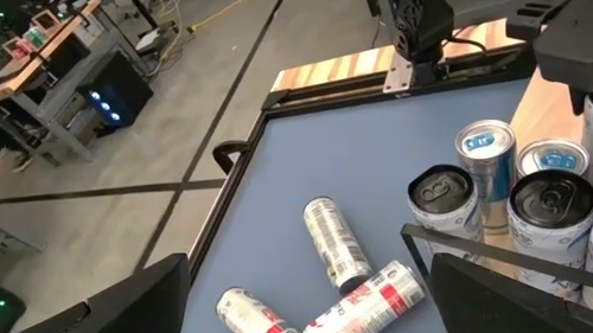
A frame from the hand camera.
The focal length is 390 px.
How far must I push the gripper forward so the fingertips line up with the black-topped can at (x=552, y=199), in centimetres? 16.3 centimetres
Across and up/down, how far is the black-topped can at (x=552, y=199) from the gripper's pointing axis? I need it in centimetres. 18.9 centimetres to the right; 3.7 centimetres down
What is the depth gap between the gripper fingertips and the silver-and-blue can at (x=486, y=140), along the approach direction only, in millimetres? 256 millimetres
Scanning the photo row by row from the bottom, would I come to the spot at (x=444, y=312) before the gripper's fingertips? yes
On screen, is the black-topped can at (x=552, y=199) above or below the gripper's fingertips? above
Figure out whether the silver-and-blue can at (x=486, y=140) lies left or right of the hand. right
